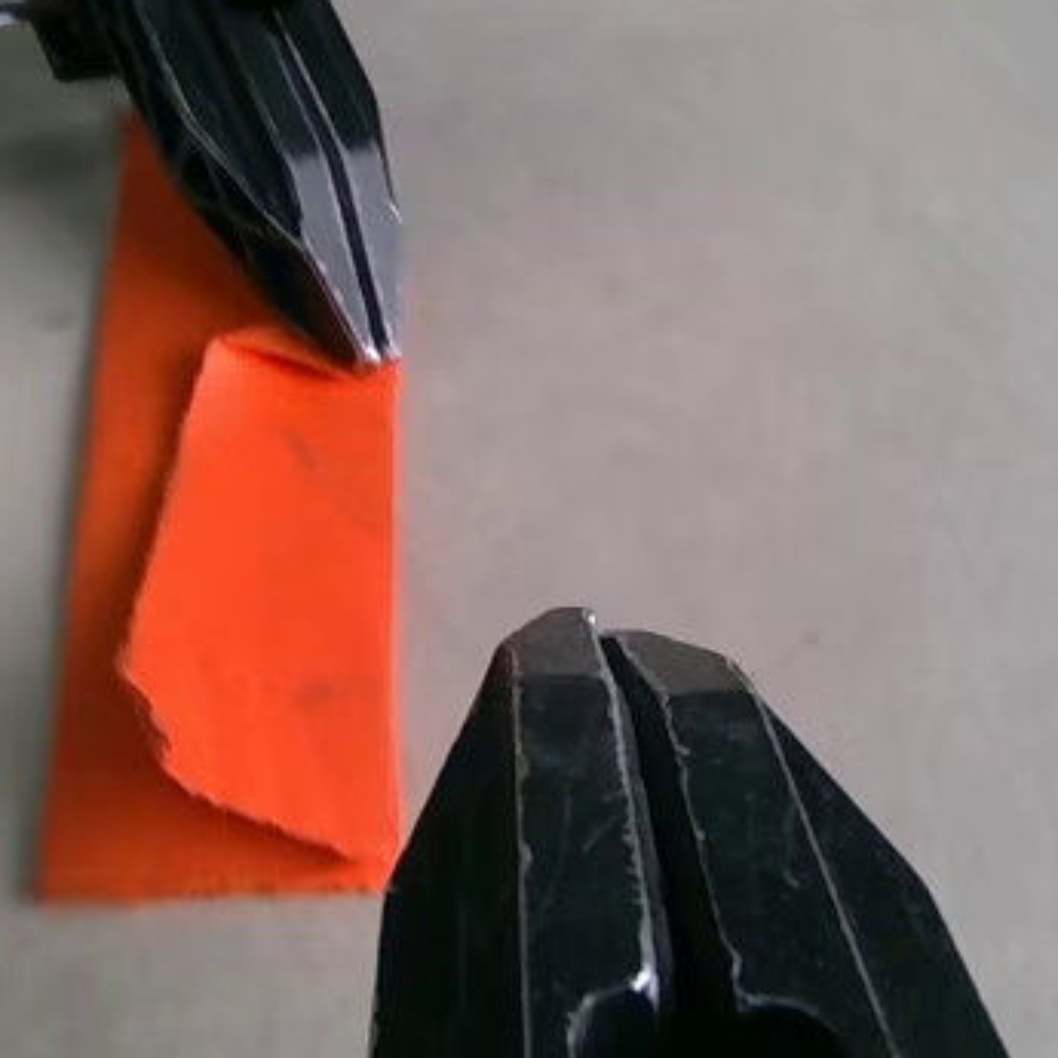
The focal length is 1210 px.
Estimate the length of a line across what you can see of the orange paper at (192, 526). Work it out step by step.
Actual size ≈ 4.3 cm
Endpoints: (77, 514), (394, 549)
Apparent size = √((394 - 77)² + (549 - 514)²) = 319 px
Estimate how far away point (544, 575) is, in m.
0.164
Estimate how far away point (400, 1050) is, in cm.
5.8
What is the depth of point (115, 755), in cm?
14.3
